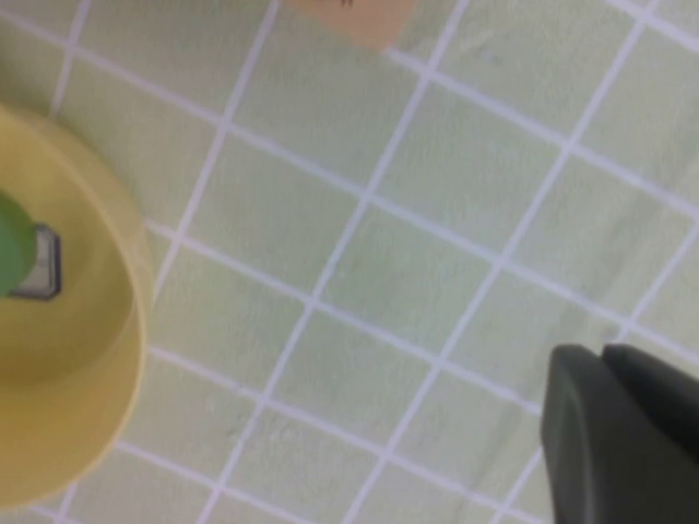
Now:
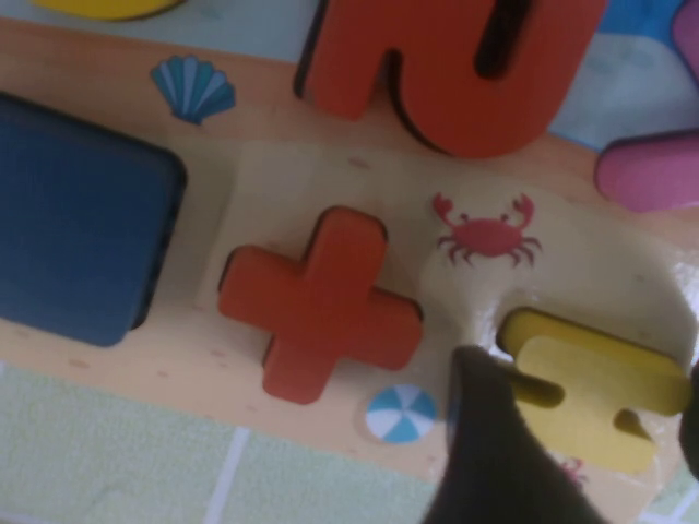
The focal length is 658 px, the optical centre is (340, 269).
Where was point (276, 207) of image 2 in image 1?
out of view
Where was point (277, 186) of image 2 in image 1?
out of view
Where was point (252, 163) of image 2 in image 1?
out of view
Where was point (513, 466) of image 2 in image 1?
on the gripper
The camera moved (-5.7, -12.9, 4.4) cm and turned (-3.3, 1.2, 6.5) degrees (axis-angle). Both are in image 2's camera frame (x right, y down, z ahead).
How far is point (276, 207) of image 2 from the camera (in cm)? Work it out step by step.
Same point in image 1: out of view, so can't triangulate
Depth ~ 12.2 cm
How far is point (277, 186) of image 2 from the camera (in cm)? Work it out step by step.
Same point in image 1: out of view, so can't triangulate
Depth ~ 12.0 cm
